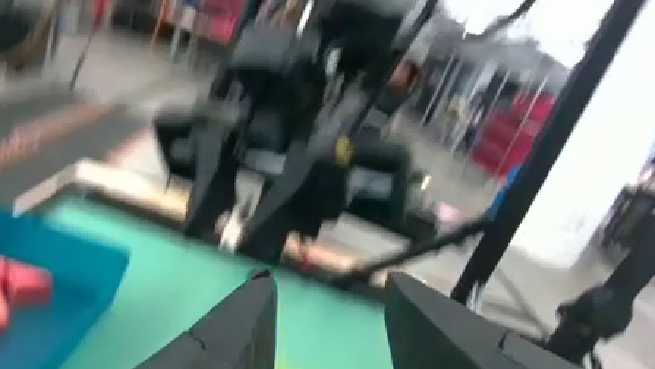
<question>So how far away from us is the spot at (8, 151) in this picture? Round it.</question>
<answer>205cm</answer>
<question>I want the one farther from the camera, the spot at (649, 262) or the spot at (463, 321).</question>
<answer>The spot at (649, 262)</answer>
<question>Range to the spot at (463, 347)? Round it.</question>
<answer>7cm</answer>
